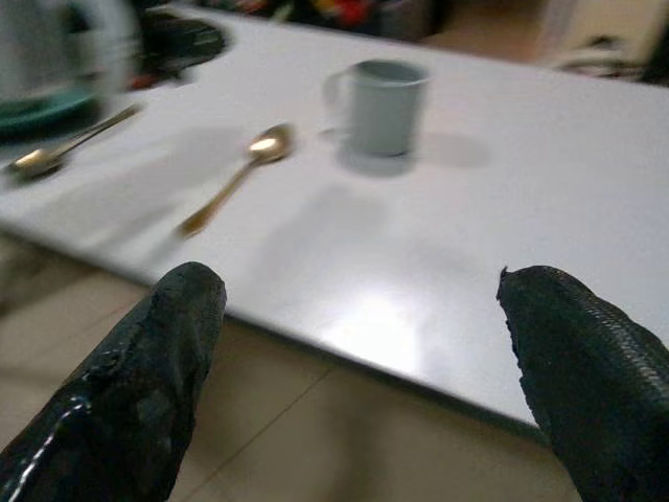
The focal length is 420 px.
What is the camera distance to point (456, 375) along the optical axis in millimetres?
250

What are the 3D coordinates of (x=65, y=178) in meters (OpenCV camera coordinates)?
(-0.245, -0.064, 0.385)

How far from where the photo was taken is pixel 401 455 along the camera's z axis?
2.782ft

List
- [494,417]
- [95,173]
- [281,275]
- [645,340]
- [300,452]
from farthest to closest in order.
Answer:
[300,452]
[95,173]
[281,275]
[494,417]
[645,340]

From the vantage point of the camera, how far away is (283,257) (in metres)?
0.323

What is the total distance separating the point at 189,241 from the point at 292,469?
672 mm

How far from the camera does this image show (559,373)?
0.251ft

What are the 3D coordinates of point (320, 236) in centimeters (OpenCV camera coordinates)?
(-1.1, -0.9, 34.5)

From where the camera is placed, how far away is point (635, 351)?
0.212 feet

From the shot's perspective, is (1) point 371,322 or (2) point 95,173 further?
(2) point 95,173

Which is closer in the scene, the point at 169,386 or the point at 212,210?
the point at 169,386

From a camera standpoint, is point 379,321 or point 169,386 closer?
point 169,386

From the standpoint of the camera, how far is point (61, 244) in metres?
0.331

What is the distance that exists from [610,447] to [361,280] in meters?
0.244

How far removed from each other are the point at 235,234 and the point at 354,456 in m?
0.676

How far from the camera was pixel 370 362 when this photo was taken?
0.255 metres

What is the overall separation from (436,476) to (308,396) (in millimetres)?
302

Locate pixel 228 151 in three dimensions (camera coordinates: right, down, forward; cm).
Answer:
(-10.8, -9.9, 43.1)

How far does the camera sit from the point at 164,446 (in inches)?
2.62

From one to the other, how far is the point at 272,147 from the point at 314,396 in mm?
660

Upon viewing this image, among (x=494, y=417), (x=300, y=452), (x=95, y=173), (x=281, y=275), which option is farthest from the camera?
(x=300, y=452)

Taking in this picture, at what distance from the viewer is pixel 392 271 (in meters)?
0.316

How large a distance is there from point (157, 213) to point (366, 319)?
0.198m
